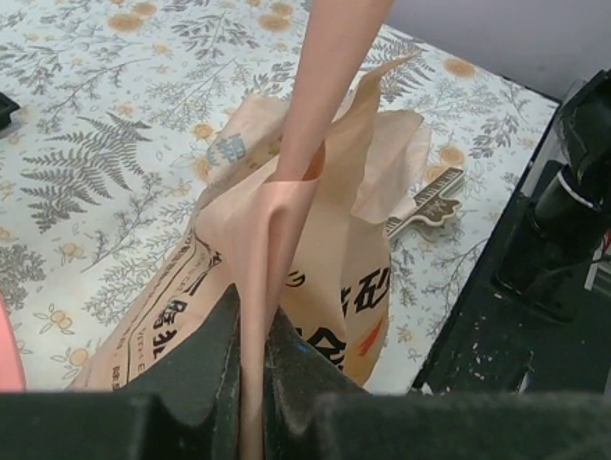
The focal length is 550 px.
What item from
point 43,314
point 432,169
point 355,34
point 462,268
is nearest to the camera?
point 355,34

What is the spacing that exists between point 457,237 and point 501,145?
162mm

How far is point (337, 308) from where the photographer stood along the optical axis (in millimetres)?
160

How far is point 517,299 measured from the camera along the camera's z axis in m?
0.469

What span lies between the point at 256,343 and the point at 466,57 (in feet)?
2.459

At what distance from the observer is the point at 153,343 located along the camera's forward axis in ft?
0.494

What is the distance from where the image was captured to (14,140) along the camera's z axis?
0.472 metres

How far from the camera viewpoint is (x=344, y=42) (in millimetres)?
90

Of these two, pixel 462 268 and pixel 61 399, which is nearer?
pixel 61 399

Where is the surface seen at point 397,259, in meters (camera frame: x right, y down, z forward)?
(0.077, 0.025, 0.471)

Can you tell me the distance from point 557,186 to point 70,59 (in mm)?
493

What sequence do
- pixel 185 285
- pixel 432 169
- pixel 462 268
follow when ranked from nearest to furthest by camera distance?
1. pixel 185 285
2. pixel 462 268
3. pixel 432 169

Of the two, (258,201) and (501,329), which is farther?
(501,329)

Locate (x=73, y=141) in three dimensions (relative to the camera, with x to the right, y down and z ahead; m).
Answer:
(-0.214, -0.081, 0.486)

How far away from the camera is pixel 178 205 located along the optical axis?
1.514 ft

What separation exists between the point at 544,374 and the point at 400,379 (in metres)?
0.116

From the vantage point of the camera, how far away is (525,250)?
0.495 m

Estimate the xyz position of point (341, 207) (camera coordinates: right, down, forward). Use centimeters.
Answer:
(1.0, -0.7, 16.3)

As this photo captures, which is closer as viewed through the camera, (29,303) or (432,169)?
(29,303)

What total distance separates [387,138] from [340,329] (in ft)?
0.323

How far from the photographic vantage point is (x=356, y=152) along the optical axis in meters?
0.159

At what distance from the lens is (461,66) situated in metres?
0.702

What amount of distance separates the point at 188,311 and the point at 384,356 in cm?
28.2
